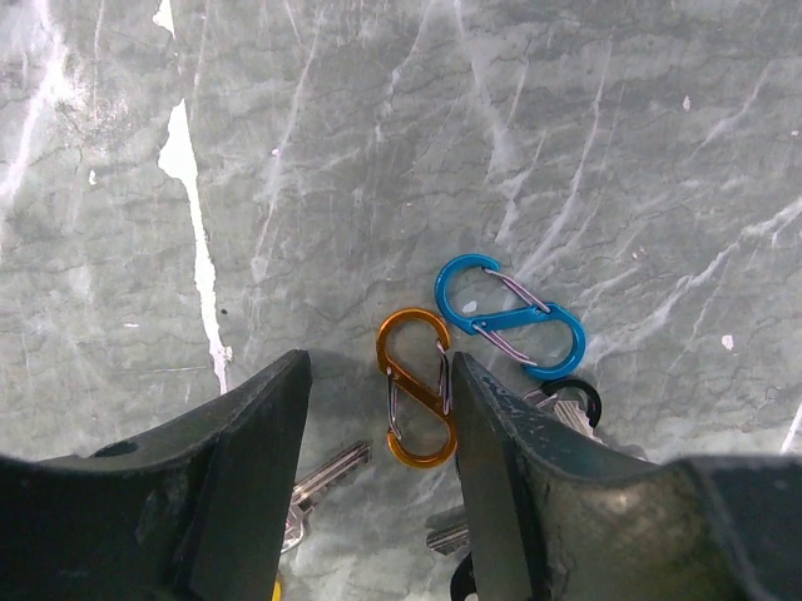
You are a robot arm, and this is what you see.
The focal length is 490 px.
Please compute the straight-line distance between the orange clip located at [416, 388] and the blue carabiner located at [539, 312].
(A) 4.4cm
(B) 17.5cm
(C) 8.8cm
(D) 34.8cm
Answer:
(A)
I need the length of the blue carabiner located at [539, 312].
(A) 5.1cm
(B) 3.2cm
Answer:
(A)
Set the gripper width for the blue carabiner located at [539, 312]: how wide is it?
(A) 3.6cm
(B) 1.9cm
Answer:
(B)
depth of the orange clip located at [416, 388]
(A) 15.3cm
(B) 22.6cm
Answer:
(A)
